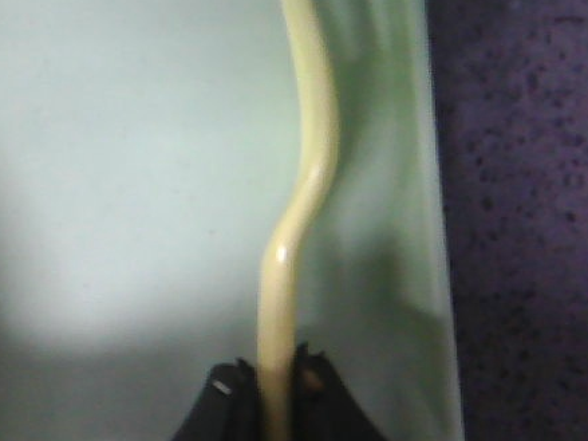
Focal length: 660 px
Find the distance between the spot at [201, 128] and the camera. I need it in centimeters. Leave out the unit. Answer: 13.0
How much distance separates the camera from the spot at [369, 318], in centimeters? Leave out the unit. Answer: 13.0
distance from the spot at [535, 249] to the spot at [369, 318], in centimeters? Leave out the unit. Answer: 3.6
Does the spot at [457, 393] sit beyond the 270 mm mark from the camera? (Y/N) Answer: N
